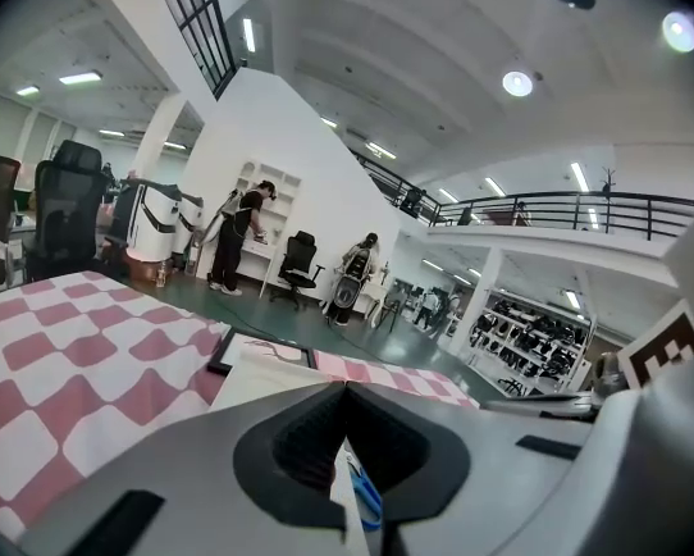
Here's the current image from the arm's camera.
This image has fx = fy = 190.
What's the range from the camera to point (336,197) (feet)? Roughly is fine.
Approximately 10 feet.
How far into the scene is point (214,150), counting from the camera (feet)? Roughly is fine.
Approximately 8 feet.
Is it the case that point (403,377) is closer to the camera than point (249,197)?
Yes.
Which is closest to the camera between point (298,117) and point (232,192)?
Point (232,192).
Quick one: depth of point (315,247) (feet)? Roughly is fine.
Approximately 10 feet.
